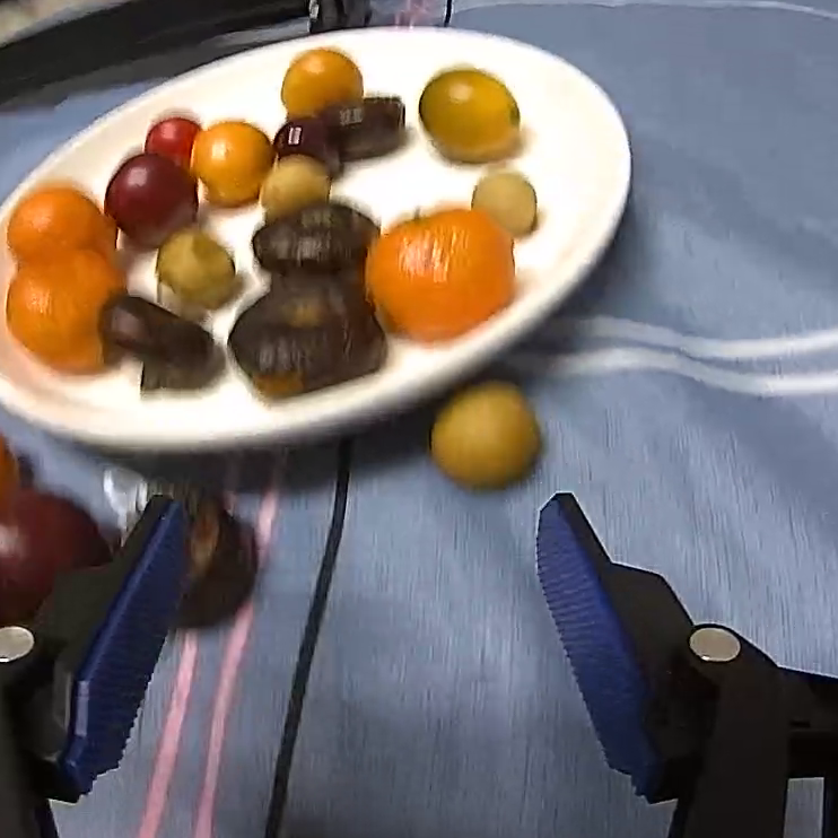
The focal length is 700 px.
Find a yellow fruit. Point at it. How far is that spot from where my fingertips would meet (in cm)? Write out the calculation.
Where the fingertips would meet: at (370, 522), depth: about 12.9 cm
Yellow fruit: at (483, 435), depth: about 16.5 cm
Forward = object depth - fingertip depth = 16.5 - 12.9 = 3.6 cm
Right of the fingertips: about 2.8 cm
Down from the fingertips: about -1.1 cm
Straight-line distance = sqrt(forward^2 + right^2 + down^2) = sqrt(3.6^2 + 2.8^2 + (-1.1)^2) = 4.7 cm
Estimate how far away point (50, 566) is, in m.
0.152
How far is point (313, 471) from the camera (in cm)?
19.0
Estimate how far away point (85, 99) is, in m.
0.442
